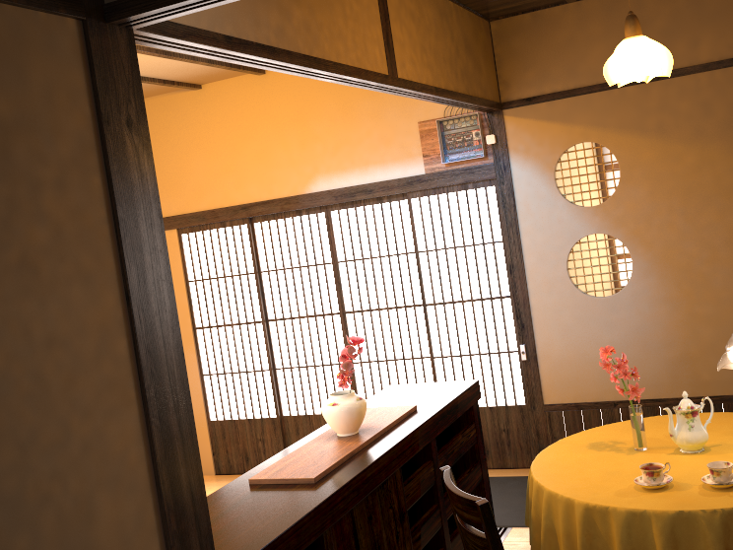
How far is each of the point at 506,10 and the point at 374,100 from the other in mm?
1134

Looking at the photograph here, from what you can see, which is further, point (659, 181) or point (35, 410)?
point (659, 181)

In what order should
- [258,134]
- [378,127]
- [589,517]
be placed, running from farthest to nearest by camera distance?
[258,134], [378,127], [589,517]

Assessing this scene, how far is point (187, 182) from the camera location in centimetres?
688

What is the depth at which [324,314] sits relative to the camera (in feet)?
21.6

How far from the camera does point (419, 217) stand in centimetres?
816

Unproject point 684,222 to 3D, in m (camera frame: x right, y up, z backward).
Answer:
(1.98, 0.33, -5.41)

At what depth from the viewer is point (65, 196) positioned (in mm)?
2090

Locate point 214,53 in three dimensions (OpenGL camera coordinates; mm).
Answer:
(-489, 711, -2804)

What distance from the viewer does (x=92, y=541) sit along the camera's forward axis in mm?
2053

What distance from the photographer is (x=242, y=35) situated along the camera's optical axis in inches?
114

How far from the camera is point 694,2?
524cm

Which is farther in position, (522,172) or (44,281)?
(522,172)

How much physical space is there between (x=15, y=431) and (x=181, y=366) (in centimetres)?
58

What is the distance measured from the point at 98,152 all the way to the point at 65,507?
33.8 inches

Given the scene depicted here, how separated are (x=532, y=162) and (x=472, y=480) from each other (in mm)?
2404

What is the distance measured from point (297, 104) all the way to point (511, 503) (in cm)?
317

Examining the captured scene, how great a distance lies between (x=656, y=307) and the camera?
5535 mm

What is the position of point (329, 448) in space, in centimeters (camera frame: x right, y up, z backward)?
(-14, -67, -339)

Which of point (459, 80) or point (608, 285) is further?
point (608, 285)

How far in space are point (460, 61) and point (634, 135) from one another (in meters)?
1.27

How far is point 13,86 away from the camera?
1978mm

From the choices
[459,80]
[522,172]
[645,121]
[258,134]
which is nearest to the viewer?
[459,80]
